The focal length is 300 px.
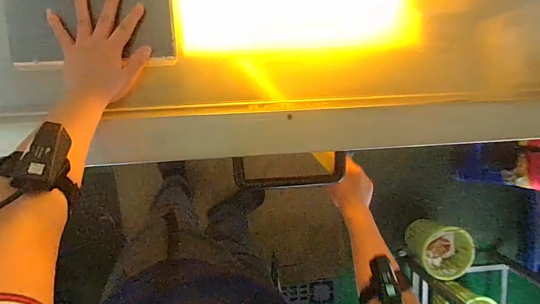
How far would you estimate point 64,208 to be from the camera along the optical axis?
0.332 metres

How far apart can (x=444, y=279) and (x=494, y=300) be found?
0.251 meters

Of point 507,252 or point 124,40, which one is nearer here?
point 124,40

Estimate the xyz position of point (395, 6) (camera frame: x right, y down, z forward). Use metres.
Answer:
(0.346, -0.401, 0.842)

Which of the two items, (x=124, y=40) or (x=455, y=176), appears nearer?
(x=124, y=40)

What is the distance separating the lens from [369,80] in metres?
0.910

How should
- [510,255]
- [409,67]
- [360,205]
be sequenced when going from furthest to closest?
[510,255] → [409,67] → [360,205]

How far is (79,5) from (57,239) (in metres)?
0.360

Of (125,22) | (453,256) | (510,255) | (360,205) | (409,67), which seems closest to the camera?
(125,22)

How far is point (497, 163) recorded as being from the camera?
1434 mm

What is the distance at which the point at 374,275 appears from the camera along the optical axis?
19.52 inches

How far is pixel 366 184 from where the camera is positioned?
0.640 m

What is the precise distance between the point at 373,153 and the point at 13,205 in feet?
6.839

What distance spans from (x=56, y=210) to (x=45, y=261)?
0.050 m

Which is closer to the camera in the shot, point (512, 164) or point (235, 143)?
point (235, 143)

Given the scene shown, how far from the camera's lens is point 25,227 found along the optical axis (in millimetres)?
272

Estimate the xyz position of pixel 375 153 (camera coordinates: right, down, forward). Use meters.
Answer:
(0.732, 0.009, 2.116)

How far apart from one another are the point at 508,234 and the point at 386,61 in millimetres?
1593

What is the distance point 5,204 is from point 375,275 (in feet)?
1.597

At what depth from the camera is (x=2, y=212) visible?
265 mm

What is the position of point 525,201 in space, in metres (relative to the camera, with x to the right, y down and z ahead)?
(1.379, 0.265, 1.648)

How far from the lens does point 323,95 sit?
100.4 centimetres

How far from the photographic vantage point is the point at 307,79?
38.19 inches
